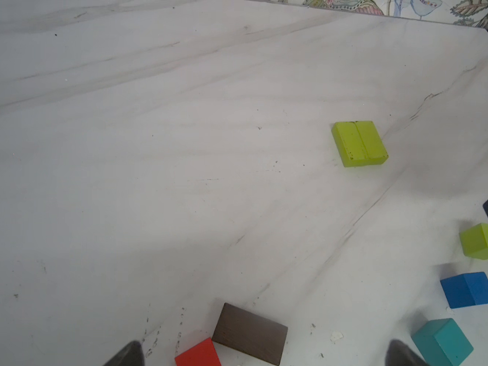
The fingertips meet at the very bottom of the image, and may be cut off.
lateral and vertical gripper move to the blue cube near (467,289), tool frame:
right 21 cm / down 9 cm
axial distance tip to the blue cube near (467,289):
13 cm
